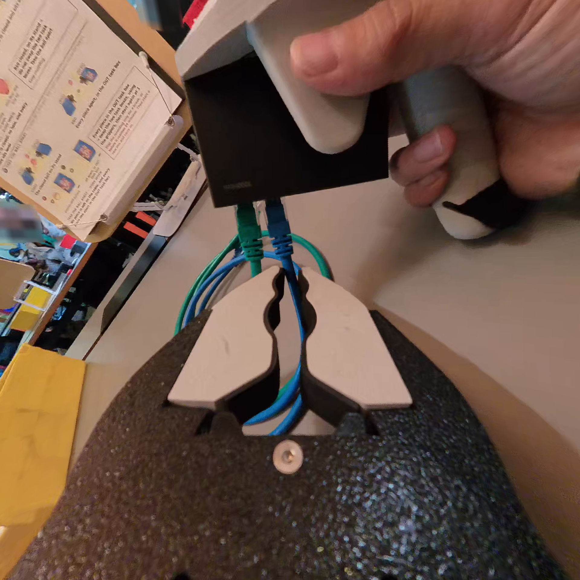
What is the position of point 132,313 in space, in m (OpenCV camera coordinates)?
(-0.291, 0.044, 0.450)

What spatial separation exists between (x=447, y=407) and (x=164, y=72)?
0.512 meters

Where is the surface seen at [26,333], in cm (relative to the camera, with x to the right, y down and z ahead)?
(-197.9, 33.0, 182.5)

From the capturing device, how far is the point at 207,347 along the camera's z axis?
0.258ft

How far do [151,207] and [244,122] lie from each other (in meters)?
0.530

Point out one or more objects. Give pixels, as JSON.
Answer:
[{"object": "green cord", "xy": [249, 233]}]

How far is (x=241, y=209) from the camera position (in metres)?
0.124

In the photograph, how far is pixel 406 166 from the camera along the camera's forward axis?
0.368 ft

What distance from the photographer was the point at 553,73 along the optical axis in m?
0.072

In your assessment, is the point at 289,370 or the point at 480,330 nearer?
the point at 480,330

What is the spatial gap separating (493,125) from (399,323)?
10.0 centimetres

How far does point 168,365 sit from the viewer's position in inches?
2.85

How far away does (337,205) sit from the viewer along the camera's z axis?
0.215 meters

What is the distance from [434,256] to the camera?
0.144 meters

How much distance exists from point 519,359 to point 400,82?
0.128 metres

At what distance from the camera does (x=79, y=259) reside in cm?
148.3

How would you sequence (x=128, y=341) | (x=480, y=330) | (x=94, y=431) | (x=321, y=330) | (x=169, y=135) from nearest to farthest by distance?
(x=94, y=431) < (x=321, y=330) < (x=480, y=330) < (x=169, y=135) < (x=128, y=341)

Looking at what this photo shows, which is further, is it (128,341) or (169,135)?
(128,341)
